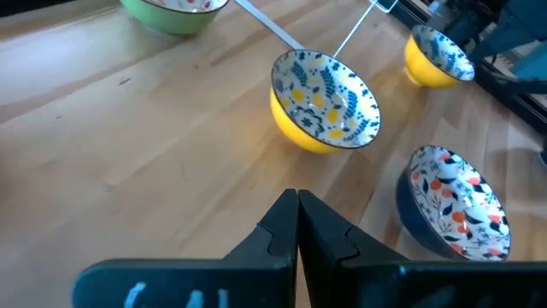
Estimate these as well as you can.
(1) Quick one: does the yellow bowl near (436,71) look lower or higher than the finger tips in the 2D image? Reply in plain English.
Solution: In the 2D image, the yellow bowl near (436,71) appears higher than the finger tips.
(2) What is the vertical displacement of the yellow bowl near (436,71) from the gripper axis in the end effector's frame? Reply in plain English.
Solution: In the gripper frame, the yellow bowl near (436,71)'s up/down displacement from the approach line is 3.5 centimetres up.
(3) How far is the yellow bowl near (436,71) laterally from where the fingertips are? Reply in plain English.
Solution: The left/right gap between the gripper fingers and the yellow bowl near (436,71) measures 22.6 centimetres to the right.
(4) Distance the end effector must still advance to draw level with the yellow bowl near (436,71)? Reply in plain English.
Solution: The forward offset of the yellow bowl near (436,71) from the gripper's fingertips along the gripper's axis is 32.9 centimetres.
